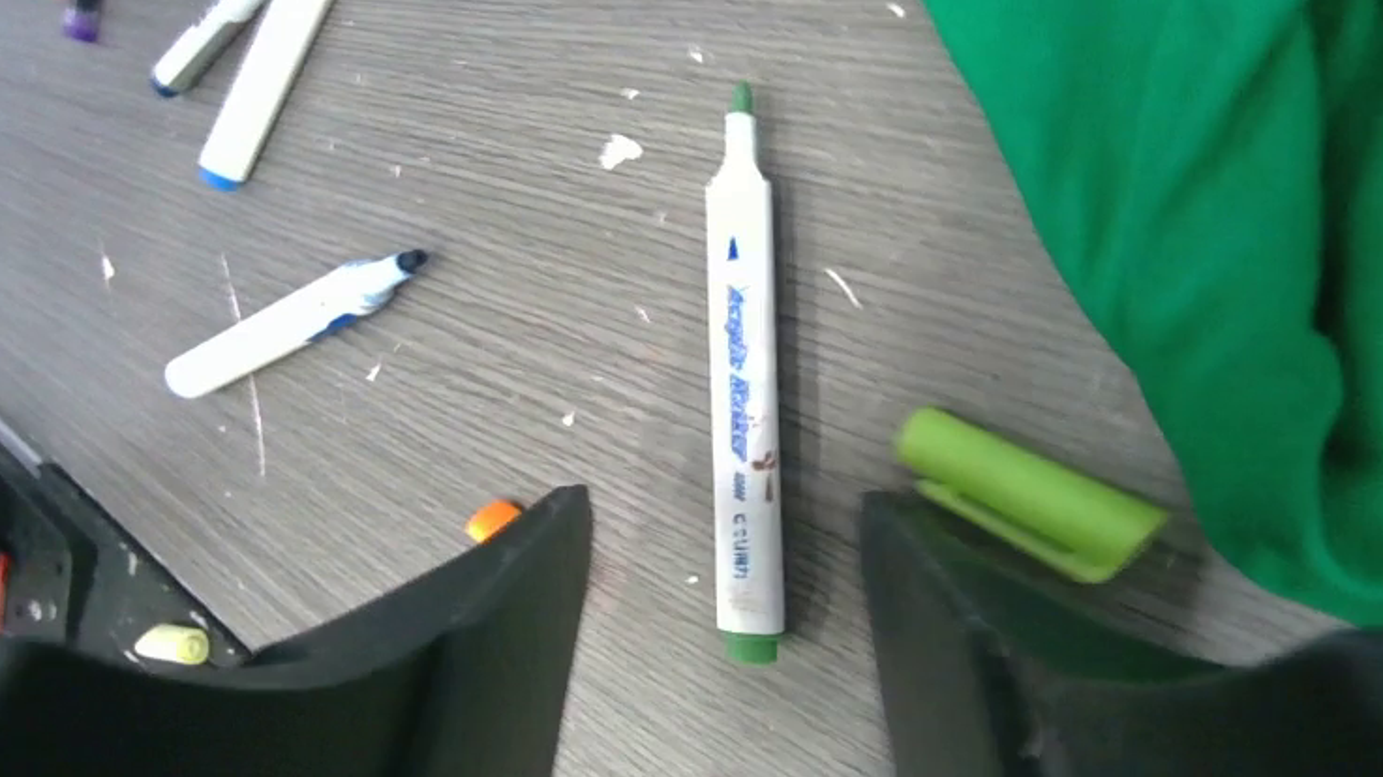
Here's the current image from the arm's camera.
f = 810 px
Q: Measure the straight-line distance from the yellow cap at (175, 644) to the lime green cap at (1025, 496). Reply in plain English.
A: Around 30.9 centimetres.
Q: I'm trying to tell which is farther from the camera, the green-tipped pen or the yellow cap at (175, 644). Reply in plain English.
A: The yellow cap sits farther back.
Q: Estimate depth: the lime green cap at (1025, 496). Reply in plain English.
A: Roughly 12.7 centimetres.
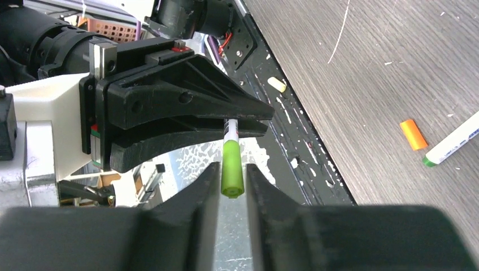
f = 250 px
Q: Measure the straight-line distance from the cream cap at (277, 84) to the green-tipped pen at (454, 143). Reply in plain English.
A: Around 22.6 centimetres.
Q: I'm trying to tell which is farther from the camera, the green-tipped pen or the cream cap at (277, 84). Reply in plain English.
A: The cream cap sits farther back.
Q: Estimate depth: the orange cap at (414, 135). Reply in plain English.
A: Roughly 23.9 centimetres.
